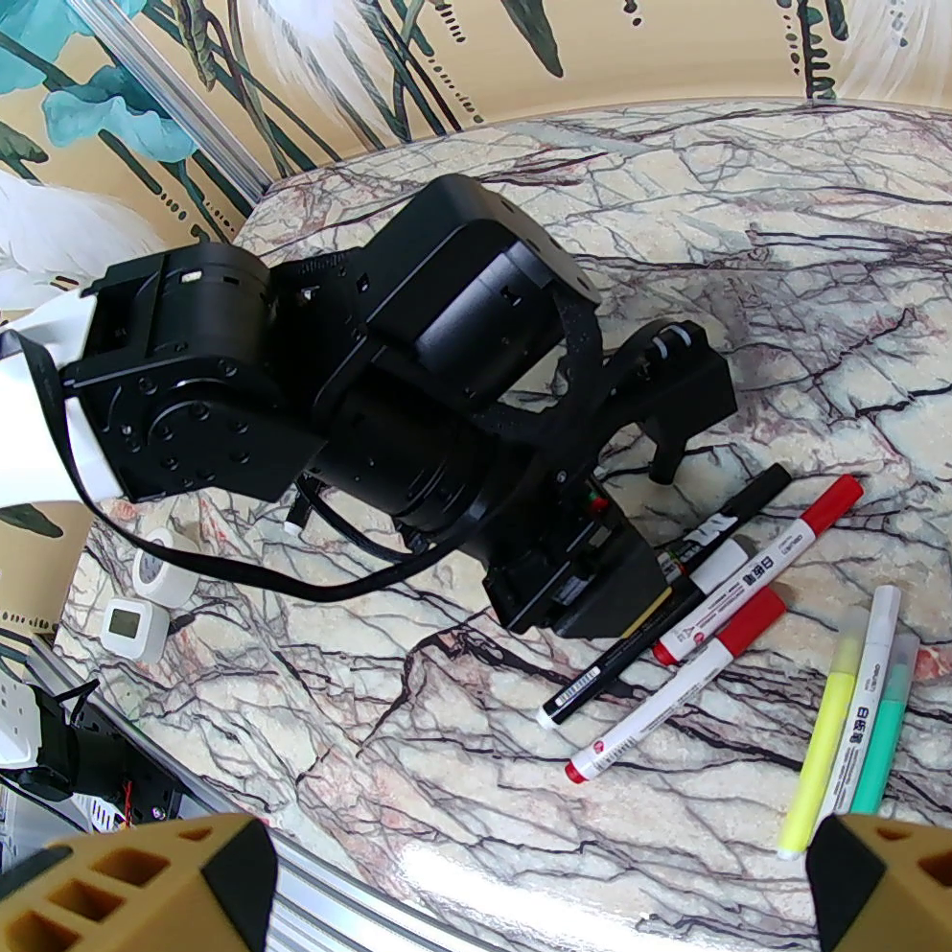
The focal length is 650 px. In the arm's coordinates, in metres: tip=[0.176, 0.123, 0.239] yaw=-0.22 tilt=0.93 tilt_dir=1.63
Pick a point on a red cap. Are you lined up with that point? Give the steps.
Red cap: pixel (844, 492)
Spot straight below the gripper: (719, 768)
Error right in the image: about 0.081 m
Error up in the image: about 0.138 m
Image right, in the arm's axes = (cos(yaw), sin(yaw)) = (cos(-0.22), sin(-0.22)) = (0.976, -0.218)
Image up, in the arm's axes = (-sin(yaw), cos(yaw)) = (0.218, 0.976)
Move = error right * image right + error up * image up = 0.081 * (0.976, -0.218) + 0.138 * (0.218, 0.976) = (0.109, 0.117) m
Goal = tip + move = (0.176, 0.123) + (0.109, 0.117) = (0.285, 0.240) m
Distance to move = sqrt(0.109^2 + 0.117^2) = 0.160 m
Lined up (within 0.02 m)? 0.160 >= 0.02, so no
